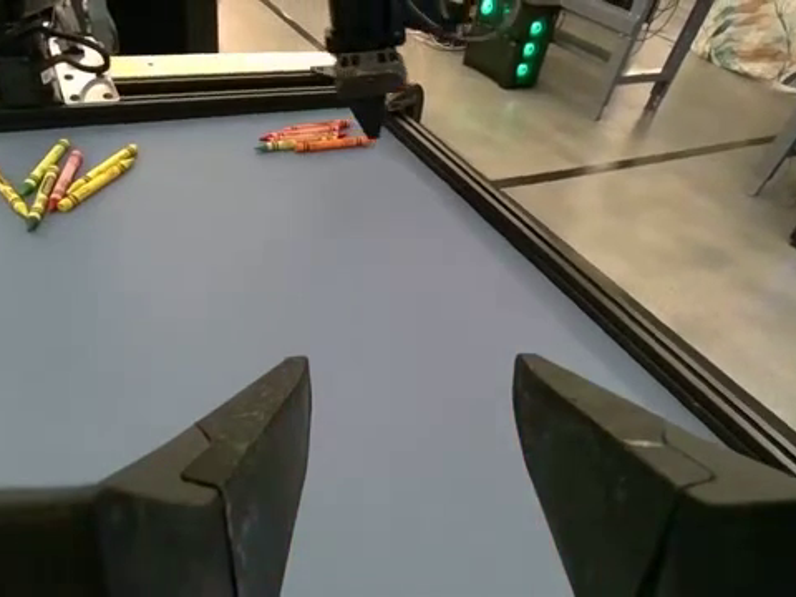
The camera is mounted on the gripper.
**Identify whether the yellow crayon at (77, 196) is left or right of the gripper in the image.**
Left

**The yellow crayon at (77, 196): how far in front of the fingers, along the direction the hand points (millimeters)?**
338 millimeters

